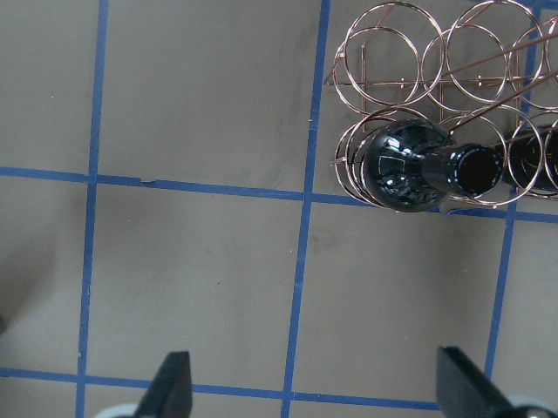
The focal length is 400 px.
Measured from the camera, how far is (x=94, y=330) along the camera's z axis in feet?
1.55

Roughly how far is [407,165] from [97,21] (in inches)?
14.82

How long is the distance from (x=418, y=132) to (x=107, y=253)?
364 millimetres

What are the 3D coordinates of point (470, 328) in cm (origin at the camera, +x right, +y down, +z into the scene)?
(22.1, 14.6, 47.8)

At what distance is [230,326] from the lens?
474mm

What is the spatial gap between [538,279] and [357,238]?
0.22 m

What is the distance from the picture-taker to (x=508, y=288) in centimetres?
47.4

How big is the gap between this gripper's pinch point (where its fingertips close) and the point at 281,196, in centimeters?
31.1

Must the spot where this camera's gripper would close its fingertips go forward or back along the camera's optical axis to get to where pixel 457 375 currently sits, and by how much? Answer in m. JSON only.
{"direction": "back", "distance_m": 0.032}

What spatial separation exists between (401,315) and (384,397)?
103 mm

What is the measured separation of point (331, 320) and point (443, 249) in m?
0.15

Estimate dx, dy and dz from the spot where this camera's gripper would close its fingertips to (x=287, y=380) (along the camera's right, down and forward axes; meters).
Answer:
(-0.007, 0.148, 0.321)

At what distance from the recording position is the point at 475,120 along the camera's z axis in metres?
0.46

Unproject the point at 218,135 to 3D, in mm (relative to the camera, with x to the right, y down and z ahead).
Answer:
(-74, -80, 455)

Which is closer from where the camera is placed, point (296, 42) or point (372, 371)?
point (296, 42)

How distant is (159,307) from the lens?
0.47m

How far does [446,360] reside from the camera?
13.7 cm

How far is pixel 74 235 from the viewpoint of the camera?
0.46 meters

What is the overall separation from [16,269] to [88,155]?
0.16 meters

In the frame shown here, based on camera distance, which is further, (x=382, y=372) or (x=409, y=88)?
(x=382, y=372)

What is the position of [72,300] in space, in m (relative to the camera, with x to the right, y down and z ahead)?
(-0.247, 0.110, 0.469)

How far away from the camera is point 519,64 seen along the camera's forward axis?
0.45 m

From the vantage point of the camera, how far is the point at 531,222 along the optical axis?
46.8cm

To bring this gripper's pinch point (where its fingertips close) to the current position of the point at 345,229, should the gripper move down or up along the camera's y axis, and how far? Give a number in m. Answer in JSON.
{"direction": "up", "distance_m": 0.033}

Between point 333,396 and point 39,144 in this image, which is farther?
point 333,396
